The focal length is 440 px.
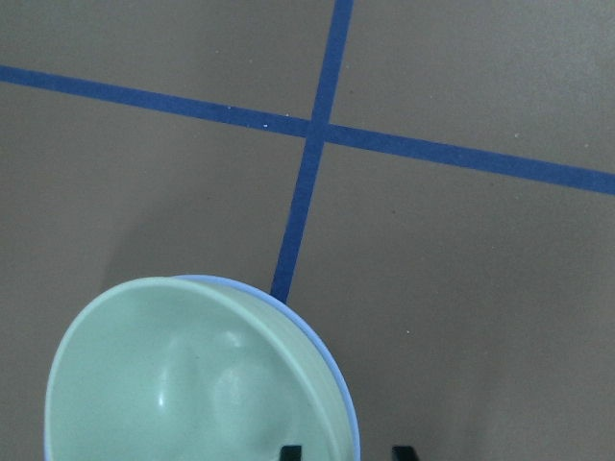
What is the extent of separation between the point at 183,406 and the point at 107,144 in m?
0.15

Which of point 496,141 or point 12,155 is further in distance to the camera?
point 12,155

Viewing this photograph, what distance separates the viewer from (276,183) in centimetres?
23.8

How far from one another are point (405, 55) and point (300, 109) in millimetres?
61

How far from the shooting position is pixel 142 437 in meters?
0.21

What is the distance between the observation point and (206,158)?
9.70 inches

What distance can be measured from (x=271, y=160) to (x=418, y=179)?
0.256ft

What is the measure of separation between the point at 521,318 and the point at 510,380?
30 mm

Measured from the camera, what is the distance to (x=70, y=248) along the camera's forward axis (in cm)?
25.7

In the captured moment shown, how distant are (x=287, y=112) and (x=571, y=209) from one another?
0.15 meters

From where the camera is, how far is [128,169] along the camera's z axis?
10.00 inches

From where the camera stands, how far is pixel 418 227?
0.22m

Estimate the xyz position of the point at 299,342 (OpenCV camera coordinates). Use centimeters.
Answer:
(-0.3, 4.7, 18.4)

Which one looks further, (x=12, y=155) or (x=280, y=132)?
(x=12, y=155)

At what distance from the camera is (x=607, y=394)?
0.670 feet

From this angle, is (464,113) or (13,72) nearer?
(464,113)

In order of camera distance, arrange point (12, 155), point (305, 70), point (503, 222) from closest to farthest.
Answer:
point (503, 222), point (305, 70), point (12, 155)

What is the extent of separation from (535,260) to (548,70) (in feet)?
0.31

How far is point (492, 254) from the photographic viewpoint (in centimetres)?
21.7

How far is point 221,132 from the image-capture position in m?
0.25

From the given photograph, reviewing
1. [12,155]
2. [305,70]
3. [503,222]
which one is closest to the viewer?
[503,222]

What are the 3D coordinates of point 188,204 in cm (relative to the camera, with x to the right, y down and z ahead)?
(-6.6, -1.4, 24.6)

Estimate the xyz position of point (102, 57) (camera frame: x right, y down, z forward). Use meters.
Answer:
(-0.122, -0.102, 0.262)
